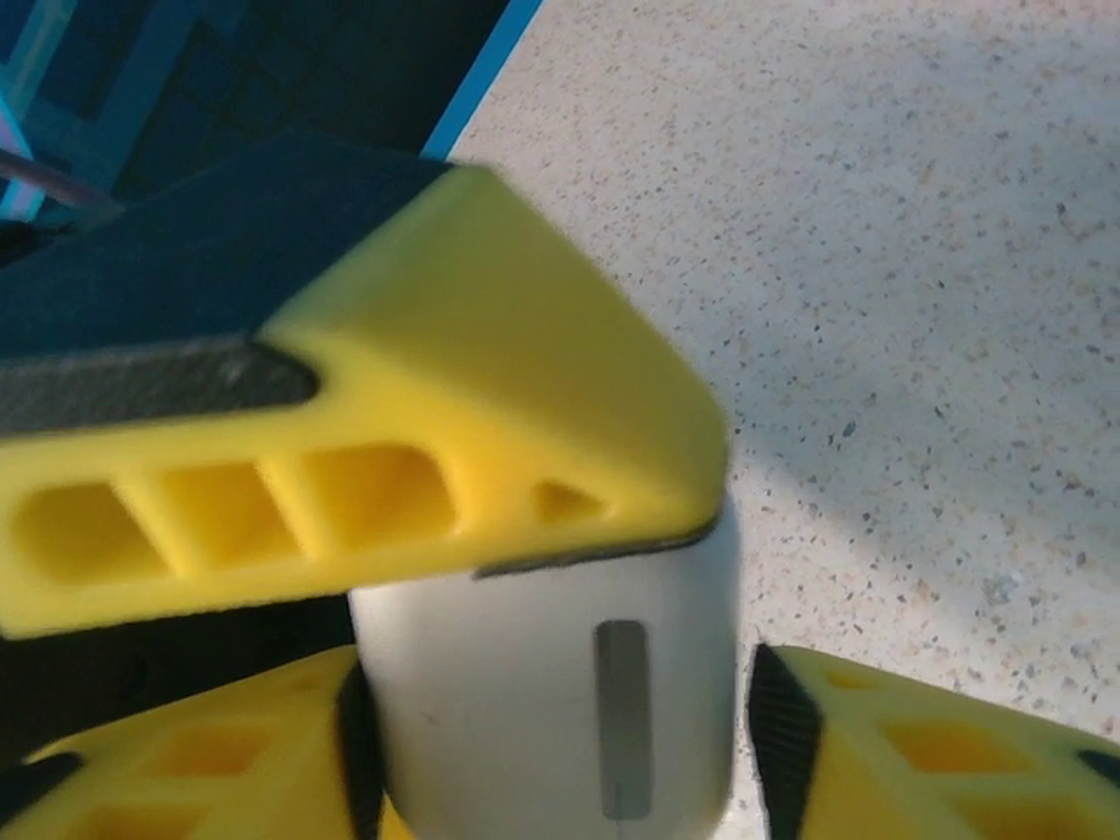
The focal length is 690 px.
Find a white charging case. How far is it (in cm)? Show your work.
Pixel: (557, 700)
Endpoints: (384, 741), (735, 666)
Size in the image = sqrt((735 - 384)^2 + (741 - 666)^2) = 359 px
Real size ≈ 4.0 cm
Depth = focal length * real size / size in the image = 690 * 4.0 / 359 = 7.7 cm
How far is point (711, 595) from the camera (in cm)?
6.9
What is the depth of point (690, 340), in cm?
28.2
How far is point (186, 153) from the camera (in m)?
0.492
